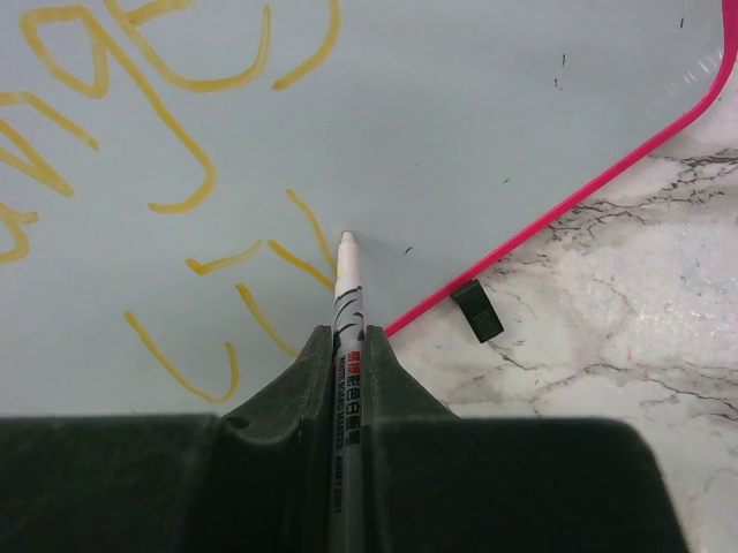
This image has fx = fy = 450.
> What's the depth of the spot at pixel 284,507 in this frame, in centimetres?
I'd say 6 cm.
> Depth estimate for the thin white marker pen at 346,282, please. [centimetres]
About 16 cm from the camera.
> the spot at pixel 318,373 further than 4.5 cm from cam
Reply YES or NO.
YES
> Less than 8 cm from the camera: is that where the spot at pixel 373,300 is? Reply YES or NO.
NO
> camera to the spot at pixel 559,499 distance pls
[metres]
About 0.03 m.
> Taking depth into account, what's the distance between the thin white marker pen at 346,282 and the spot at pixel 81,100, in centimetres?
It comes to 10 cm.
